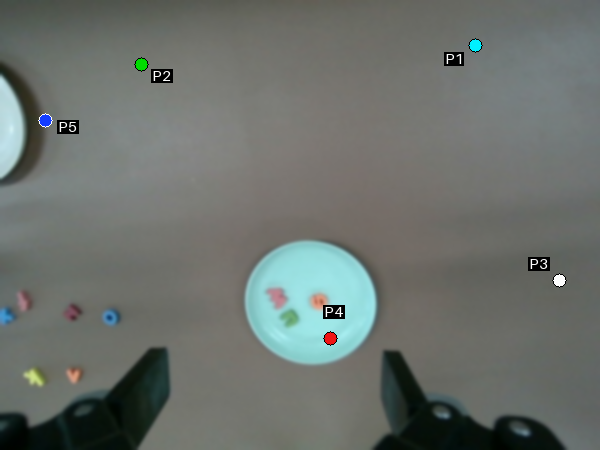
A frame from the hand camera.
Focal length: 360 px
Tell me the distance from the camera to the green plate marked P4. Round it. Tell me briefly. Somewhere near 0.57 m.
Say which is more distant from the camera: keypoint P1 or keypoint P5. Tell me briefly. Keypoint P5 is further away.
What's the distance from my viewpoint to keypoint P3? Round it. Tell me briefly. About 0.53 m.
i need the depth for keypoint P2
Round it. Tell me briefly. Roughly 0.53 m.
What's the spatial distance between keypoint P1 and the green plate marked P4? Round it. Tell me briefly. About 0.47 m.
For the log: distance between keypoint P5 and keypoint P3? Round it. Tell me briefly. Estimated: 0.82 m.
